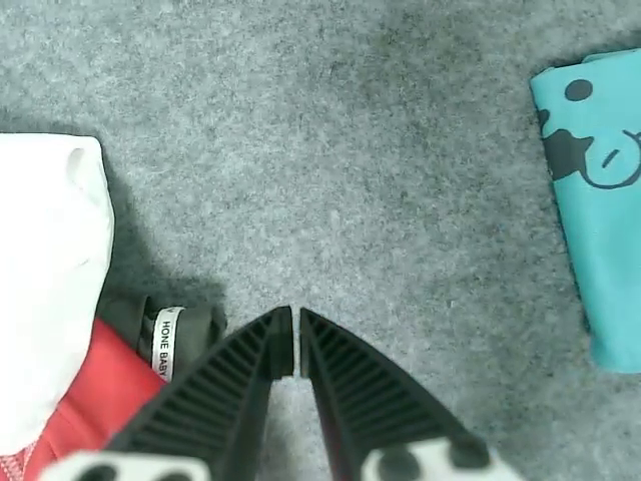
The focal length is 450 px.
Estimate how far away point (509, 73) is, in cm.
19.5
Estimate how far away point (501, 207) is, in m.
0.216
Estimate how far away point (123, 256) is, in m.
0.227
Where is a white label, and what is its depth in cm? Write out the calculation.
Location: (167, 316)
Endpoints: (159, 375), (170, 307)
Apparent size = sqrt((170 - 159)^2 + (375 - 307)^2) = 69 px
Actual size ≈ 3.0 cm
Depth = focal length * actual size / apparent size = 450 * 3.0 / 69 = 19.6 cm
